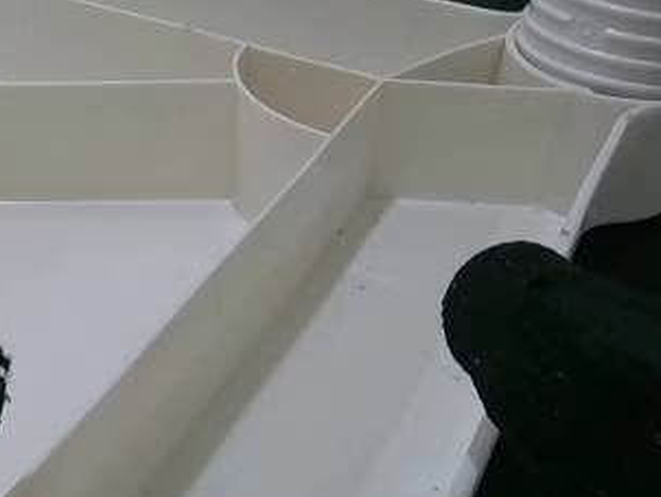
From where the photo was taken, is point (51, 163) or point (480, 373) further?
point (51, 163)

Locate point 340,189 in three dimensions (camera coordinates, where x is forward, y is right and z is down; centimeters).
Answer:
(21.5, 0.2, -1.4)

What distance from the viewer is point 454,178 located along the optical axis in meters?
0.233

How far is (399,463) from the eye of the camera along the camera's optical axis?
0.166m

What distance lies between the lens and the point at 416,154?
0.231 metres

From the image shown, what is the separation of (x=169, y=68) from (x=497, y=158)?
95 millimetres

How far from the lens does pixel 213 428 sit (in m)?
0.164

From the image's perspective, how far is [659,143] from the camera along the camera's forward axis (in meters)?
0.239

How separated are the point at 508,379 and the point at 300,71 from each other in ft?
0.516

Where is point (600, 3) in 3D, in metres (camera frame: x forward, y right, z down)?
(0.229, 0.065, -0.060)

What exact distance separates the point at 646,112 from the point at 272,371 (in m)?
0.115

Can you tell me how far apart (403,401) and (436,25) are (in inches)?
5.10

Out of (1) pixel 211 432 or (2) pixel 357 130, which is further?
(2) pixel 357 130

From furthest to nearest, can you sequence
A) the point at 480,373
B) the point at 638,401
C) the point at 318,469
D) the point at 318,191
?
the point at 318,191
the point at 318,469
the point at 480,373
the point at 638,401

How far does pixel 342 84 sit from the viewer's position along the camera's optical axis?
9.04 inches

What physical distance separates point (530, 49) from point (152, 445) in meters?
0.151

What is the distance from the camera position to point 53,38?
10.52 inches

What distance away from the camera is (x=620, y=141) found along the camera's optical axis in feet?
0.747

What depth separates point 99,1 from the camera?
0.291m

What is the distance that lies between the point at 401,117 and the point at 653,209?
0.266 feet

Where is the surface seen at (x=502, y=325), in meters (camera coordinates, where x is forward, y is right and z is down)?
(0.094, 0.017, 0.008)

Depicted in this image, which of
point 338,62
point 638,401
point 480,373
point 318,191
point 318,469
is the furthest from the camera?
point 338,62

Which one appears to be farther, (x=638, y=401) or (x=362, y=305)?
(x=362, y=305)
